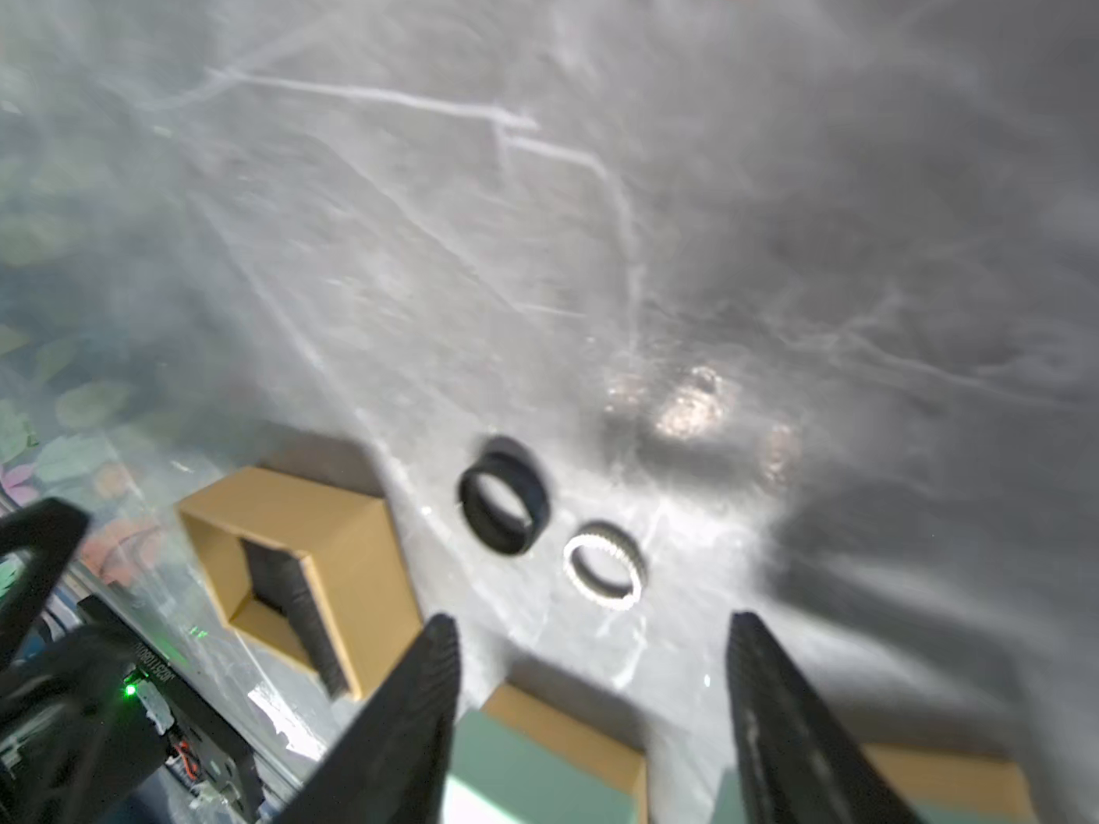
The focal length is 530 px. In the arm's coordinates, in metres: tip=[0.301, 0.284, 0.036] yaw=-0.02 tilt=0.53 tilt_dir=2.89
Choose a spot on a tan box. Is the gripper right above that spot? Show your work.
Tan box: pixel (322, 523)
Going straight down, the gripper lands at: (636, 557)
Error right in the image ≈ -0.092 m
Error up in the image ≈ -0.017 m, after correcting for the viewing angle (in raw pixels, the point is above the landing spot)
Image right, in the arm's axes = (cos(yaw), sin(yaw)) = (cos(-0.02), sin(-0.02)) = (1.000, -0.020)
Image up, in the arm's axes = (-sin(yaw), cos(yaw)) = (0.020, 1.000)
Move = error right * image right + error up * image up = -0.092 * (1.000, -0.020) + (-0.017) * (0.020, 1.000) = (-0.092, -0.015) m
Goal = tip + move = (0.301, 0.284) + (-0.092, -0.015) = (0.209, 0.269) m
Length of the move = sqrt((-0.092)^2 + (-0.015)^2) = 0.093 m
Lined up (within 0.02 m)? 0.093 >= 0.02, so no
